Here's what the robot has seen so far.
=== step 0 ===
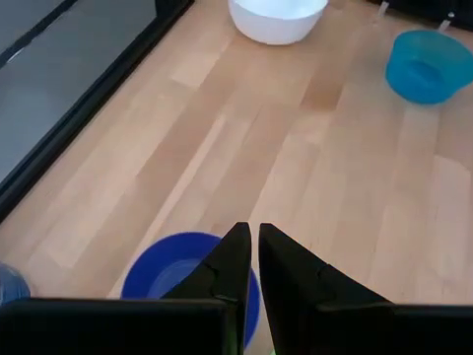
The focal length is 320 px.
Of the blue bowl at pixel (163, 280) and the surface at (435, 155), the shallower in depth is the blue bowl at pixel (163, 280).
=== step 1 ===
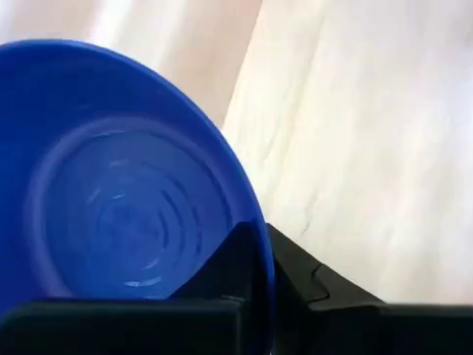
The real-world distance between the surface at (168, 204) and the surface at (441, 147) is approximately 23.8 cm.
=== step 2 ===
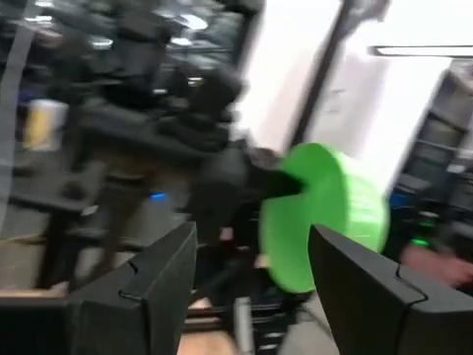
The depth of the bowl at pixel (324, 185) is 30.4 cm.
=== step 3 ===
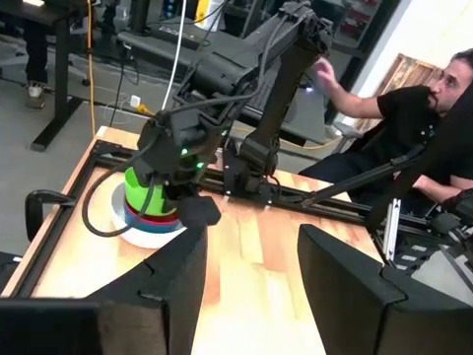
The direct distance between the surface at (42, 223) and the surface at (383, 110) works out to 138.9 cm.
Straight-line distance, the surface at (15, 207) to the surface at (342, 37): 339.2 cm.
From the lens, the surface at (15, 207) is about 151.8 cm away.
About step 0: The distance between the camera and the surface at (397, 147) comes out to 43.3 cm.
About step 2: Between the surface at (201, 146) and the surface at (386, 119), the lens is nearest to the surface at (201, 146).
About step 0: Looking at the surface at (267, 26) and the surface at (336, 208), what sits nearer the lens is the surface at (336, 208).
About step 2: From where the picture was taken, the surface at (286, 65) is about 342.5 cm away.
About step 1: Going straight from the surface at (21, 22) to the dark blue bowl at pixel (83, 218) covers 13.4 cm.
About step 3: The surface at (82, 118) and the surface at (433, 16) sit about 316.4 cm from each other.
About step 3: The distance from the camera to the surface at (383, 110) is 144.3 cm.
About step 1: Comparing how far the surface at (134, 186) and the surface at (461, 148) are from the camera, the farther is the surface at (461, 148).
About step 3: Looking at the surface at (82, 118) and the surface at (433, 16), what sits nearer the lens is the surface at (82, 118).
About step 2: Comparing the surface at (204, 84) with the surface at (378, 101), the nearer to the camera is the surface at (204, 84).
